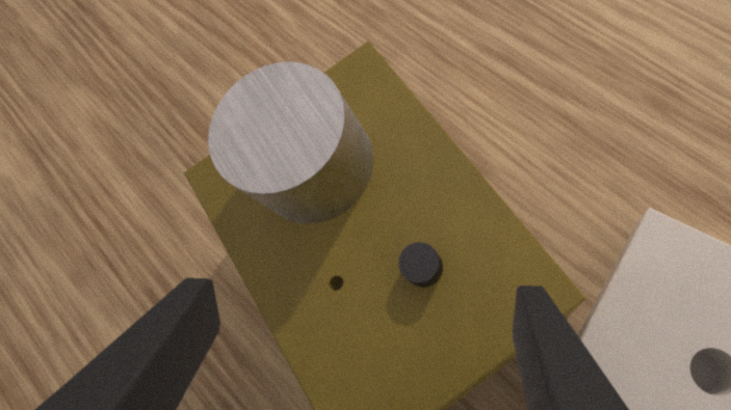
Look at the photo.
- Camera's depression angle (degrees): 66°
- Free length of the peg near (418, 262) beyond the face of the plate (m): 0.008m
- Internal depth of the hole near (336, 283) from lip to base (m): 0.005m
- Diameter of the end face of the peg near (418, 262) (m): 0.011m
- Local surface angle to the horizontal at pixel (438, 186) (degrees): 0°
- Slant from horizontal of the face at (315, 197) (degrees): 90°
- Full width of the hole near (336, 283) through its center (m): 0.004m
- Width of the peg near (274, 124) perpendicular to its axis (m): 0.037m
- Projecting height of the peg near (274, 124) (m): 0.029m
